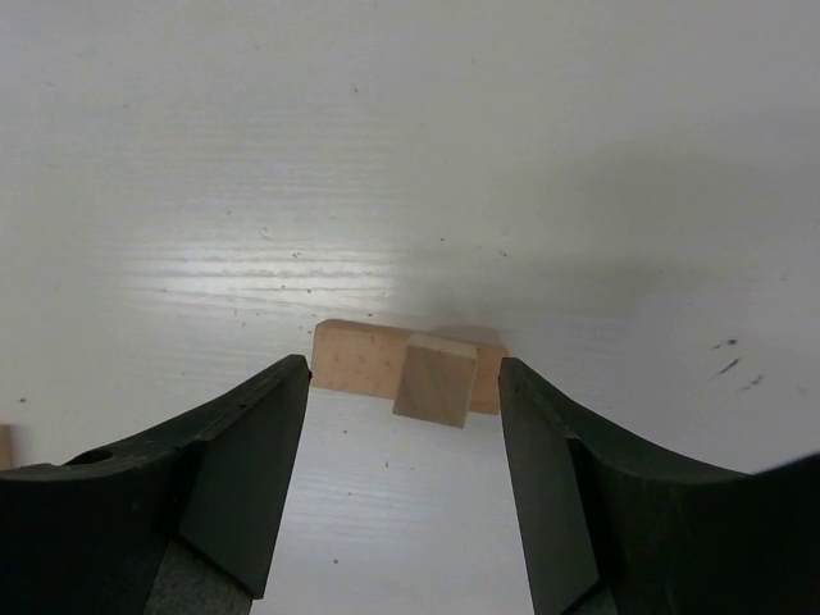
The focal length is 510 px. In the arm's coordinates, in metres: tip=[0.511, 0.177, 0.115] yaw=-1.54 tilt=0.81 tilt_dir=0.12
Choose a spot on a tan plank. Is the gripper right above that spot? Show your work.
Tan plank: pixel (440, 370)
Going straight down, the gripper lands at: (419, 344)
Error right in the image ≈ 0.008 m
Error up in the image ≈ -0.011 m
Image right, in the arm's axes = (cos(yaw), sin(yaw)) = (cos(-1.54), sin(-1.54)) = (0.031, -1.000)
Image up, in the arm's axes = (-sin(yaw), cos(yaw)) = (1.000, 0.031)
Move = error right * image right + error up * image up = 0.008 * (0.031, -1.000) + (-0.011) * (1.000, 0.031) = (-0.011, -0.008) m
New position = tip + move = (0.511, 0.177) + (-0.011, -0.008) = (0.500, 0.169) m
Distance to move = sqrt((-0.011)^2 + (-0.008)^2) = 0.014 m
Lined up (within 0.02 m)? 0.014 < 0.02, so yes
